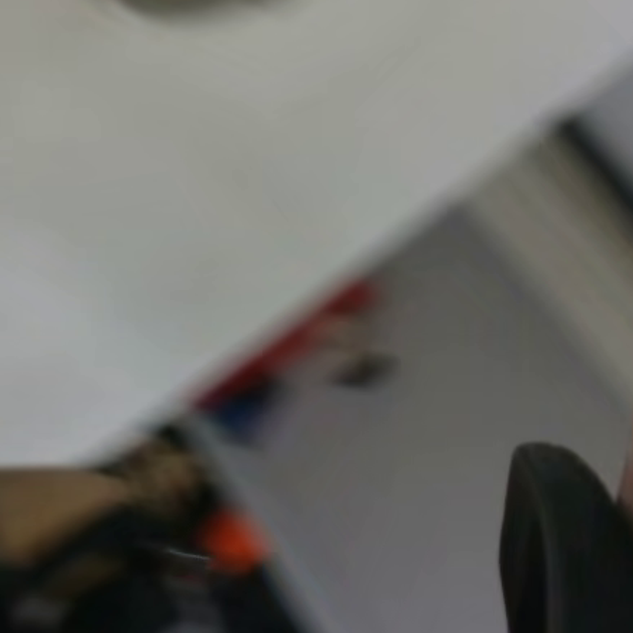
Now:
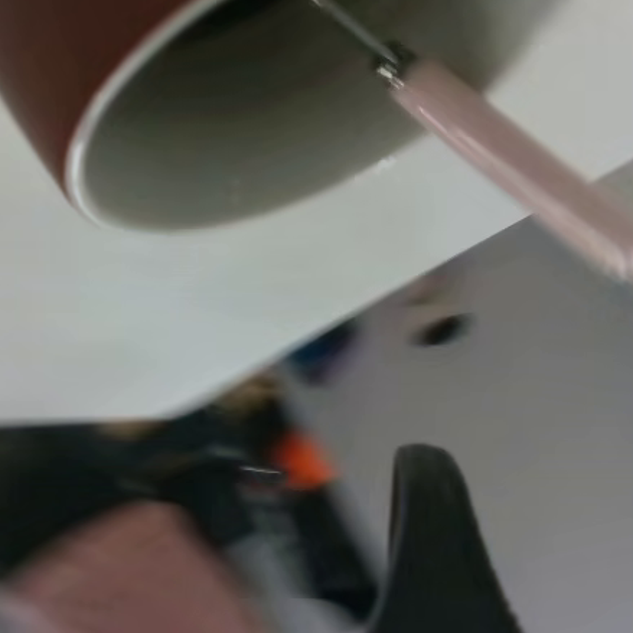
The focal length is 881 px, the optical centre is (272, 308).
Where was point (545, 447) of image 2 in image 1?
[489, 463]
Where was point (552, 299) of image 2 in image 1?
[467, 319]
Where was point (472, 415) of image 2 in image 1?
[414, 446]
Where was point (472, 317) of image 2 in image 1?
[393, 356]
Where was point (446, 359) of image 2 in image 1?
[379, 397]
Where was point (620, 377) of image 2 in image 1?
[544, 380]
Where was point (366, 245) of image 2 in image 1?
[268, 246]
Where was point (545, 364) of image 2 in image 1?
[473, 382]
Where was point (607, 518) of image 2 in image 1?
hidden
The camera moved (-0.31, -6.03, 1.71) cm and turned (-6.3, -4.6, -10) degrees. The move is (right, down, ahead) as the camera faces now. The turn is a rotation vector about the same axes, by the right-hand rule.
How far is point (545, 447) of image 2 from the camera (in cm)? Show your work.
Match in image 1: (489, 463)
Lens distortion: small
Corrected for the turn = (489, 463) rotated by (6.3, 4.6, 10) degrees = (539, 409)
Disparity in y = 409 - 447 = -38 px
Pixels from centre = 409 - 308 = 101 px
Depth = (focal length * move down - pixels from centre * move ahead) / disparity = (881 * (-6.03) - 101 * 1.71) / (-38) = (-5312.43 - 172.71) / (-38) = -5485.14 / (-38) = 144.3 cm
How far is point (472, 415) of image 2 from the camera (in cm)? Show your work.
Match in image 1: (414, 446)
Lens distortion: small
Corrected for the turn = (414, 446) rotated by (6.3, 4.6, 10) degrees = (467, 379)
Disparity in y = 379 - 415 = -36 px
Pixels from centre = 379 - 308 = 71 px
Depth = (focal length * move down - pixels from centre * move ahead) / disparity = (881 * (-6.03) - 71 * 1.71) / (-36) = (-5312.43 - 121.41) / (-36) = -5433.84 / (-36) = 150.9 cm
